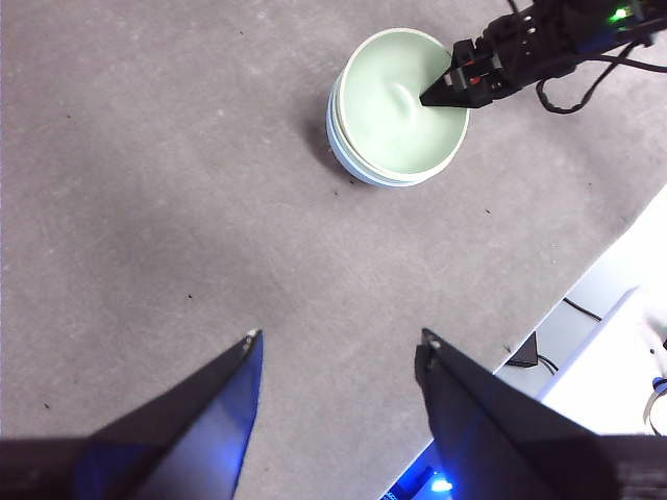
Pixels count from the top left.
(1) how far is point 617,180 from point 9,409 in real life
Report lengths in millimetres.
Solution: 722 millimetres or so.
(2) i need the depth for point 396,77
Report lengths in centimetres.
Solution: 52.4 centimetres, roughly.
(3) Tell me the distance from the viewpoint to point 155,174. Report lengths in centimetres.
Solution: Approximately 50.6 centimetres.
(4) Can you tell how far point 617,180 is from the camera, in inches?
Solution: Around 24.8 inches.
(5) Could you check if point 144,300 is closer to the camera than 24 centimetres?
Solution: No
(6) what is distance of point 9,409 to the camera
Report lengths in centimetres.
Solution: 39.9 centimetres or so.
